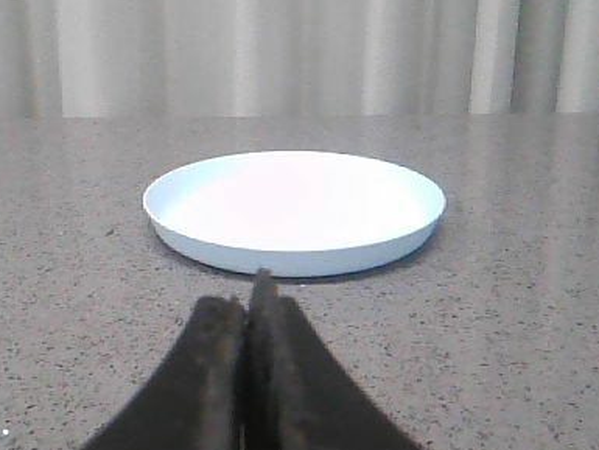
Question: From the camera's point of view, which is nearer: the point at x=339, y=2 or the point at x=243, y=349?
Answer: The point at x=243, y=349

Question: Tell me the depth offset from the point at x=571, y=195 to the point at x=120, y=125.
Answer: 0.191m

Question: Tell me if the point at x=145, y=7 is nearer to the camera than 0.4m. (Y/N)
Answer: N

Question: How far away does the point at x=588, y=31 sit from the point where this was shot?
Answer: 0.762m

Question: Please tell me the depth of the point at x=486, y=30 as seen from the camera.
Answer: 0.754m

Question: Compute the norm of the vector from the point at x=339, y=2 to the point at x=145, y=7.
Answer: 0.191m

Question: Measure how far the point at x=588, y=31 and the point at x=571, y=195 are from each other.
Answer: 0.296m

